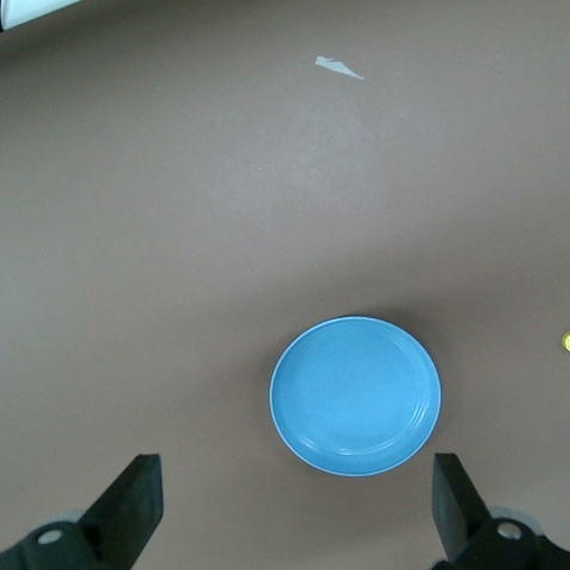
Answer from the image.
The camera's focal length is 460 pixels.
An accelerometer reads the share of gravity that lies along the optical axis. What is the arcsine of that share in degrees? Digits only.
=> 79
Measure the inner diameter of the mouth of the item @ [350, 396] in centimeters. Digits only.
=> 17.9
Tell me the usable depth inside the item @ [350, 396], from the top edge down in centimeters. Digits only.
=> 1.7
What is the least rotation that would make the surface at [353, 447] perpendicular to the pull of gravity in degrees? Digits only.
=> 16
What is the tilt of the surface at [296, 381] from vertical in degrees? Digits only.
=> 79
